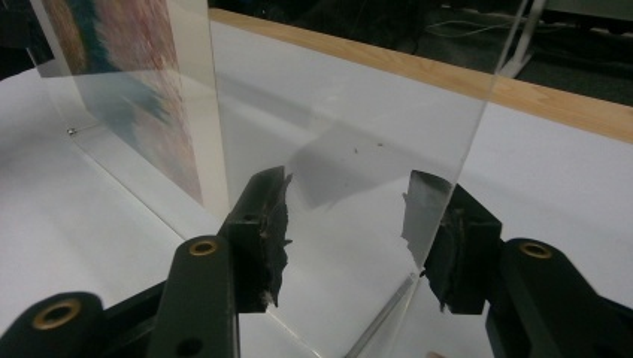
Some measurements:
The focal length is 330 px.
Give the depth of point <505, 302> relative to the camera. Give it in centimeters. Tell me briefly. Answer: In this image, the depth of point <505, 302> is roughly 7 cm.
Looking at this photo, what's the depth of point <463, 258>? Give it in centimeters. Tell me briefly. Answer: Measured from the camera, point <463, 258> is 7 cm away.
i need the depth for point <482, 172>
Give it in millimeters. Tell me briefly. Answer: Seen from the camera, point <482, 172> lies at a depth of 241 mm.
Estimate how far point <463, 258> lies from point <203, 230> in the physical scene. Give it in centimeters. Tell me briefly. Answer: The distance from point <203, 230> to point <463, 258> is 19 cm.
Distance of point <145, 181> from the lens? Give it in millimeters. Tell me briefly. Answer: The camera is separated from point <145, 181> by 268 mm.
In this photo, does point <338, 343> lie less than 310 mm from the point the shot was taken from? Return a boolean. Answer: true
